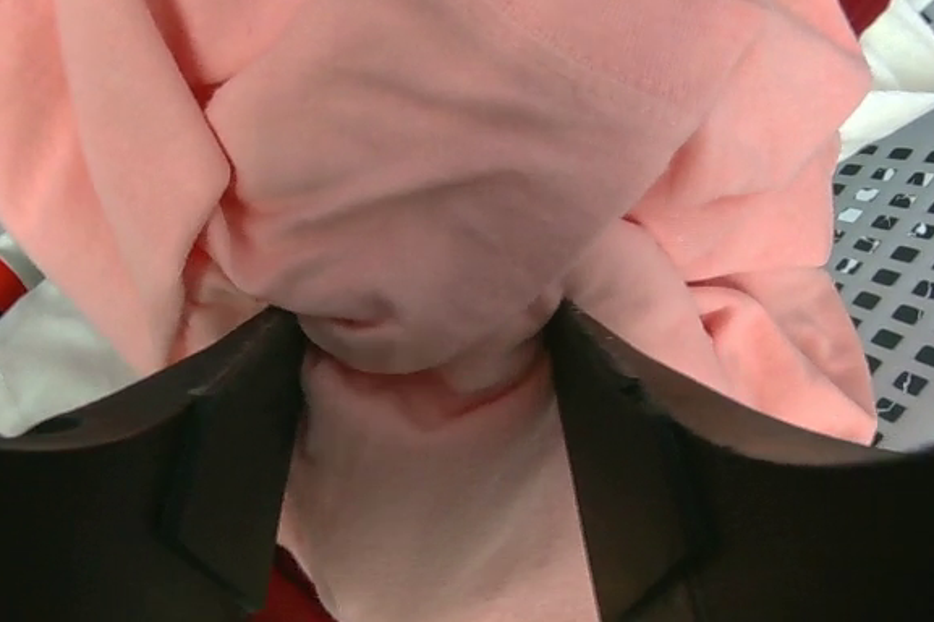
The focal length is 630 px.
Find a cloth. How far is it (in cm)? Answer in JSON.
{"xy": [578, 75], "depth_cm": 10.5}
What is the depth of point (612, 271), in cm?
13.5
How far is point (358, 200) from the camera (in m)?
0.11
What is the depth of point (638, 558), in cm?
8.9
